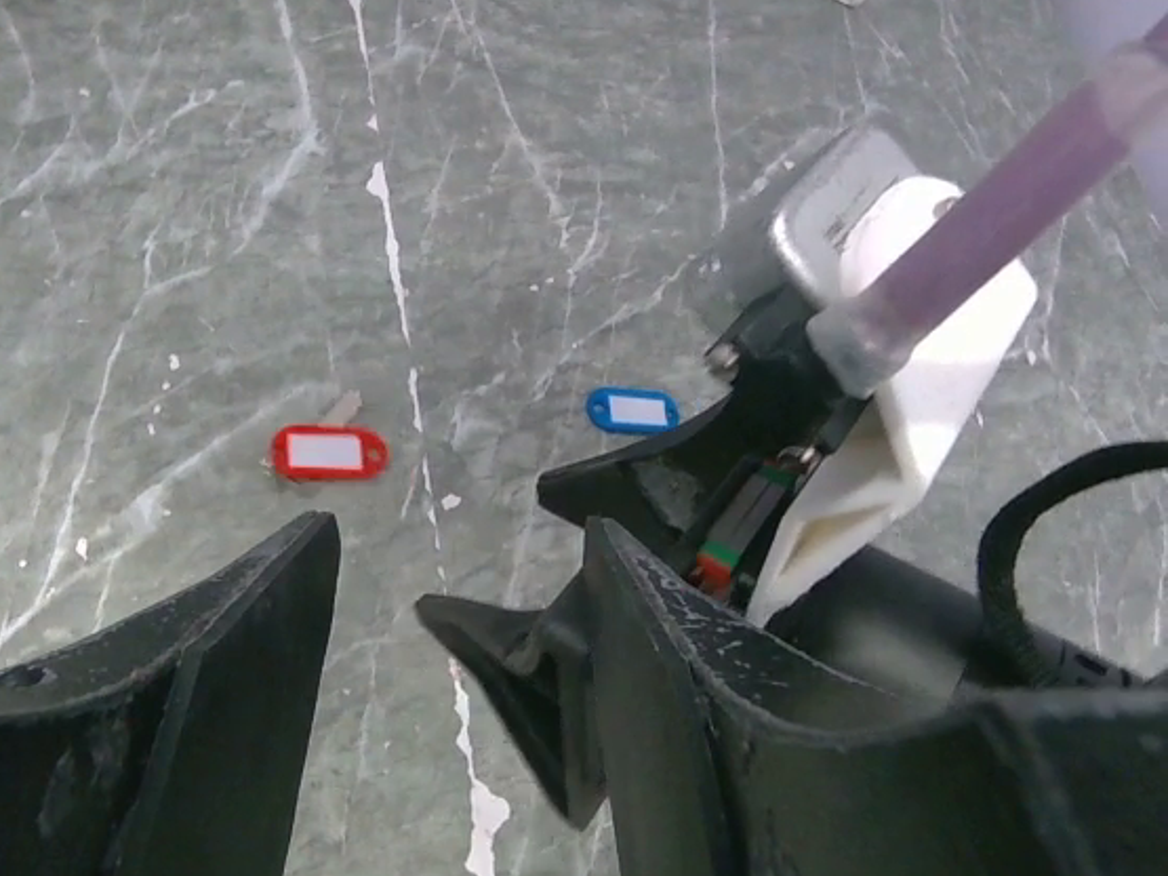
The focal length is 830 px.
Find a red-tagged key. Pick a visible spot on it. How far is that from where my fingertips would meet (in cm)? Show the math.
Where the fingertips would meet: pixel (499, 541), depth ≈ 14.9 cm
Red-tagged key: pixel (306, 451), depth ≈ 33.8 cm
Ahead = object depth - fingertip depth = 33.8 - 14.9 = 18.9 cm
Right of the fingertips ≈ -7.7 cm
Down from the fingertips ≈ -1.3 cm
Distance = √(ahead² + right² + down²) = √(18.9² + (-7.7)² + (-1.3)²) = 20.4 cm
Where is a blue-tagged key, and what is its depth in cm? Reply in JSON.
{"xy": [623, 411], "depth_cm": 39.6}
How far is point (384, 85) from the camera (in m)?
0.426
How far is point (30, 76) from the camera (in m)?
0.365
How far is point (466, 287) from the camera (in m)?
0.398
